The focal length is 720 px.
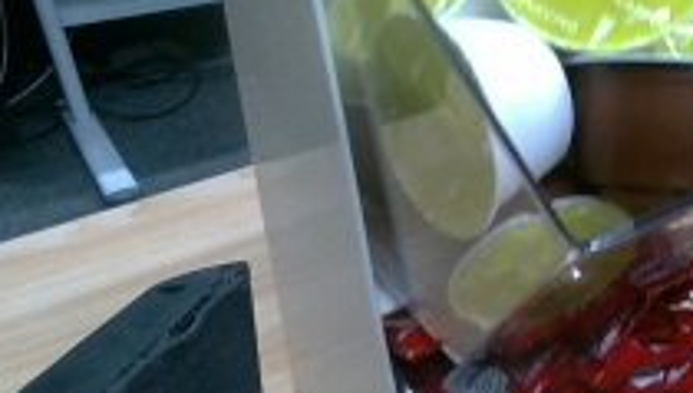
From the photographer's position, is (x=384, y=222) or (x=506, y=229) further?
(x=384, y=222)

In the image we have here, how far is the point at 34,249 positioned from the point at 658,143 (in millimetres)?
405

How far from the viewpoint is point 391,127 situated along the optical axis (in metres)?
0.184

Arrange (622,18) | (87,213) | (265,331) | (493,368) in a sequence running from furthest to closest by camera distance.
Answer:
1. (87,213)
2. (265,331)
3. (493,368)
4. (622,18)

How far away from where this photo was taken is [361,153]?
0.211 meters

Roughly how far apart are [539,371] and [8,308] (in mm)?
319

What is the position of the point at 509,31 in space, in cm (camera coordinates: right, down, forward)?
(3.8, -3.8, 16.3)

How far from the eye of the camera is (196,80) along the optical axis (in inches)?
80.31

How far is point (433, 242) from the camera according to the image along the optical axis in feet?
0.606

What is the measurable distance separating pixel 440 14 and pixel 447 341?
0.090 metres

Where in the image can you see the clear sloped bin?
(648,216)

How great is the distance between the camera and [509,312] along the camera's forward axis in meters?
0.160

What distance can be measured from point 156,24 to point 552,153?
212.4 cm

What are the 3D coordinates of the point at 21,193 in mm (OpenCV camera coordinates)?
(-654, 0, 1640)

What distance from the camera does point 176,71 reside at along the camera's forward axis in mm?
2086

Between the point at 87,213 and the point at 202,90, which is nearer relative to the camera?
the point at 87,213

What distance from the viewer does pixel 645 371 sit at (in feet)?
0.754

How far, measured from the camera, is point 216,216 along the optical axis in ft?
1.586
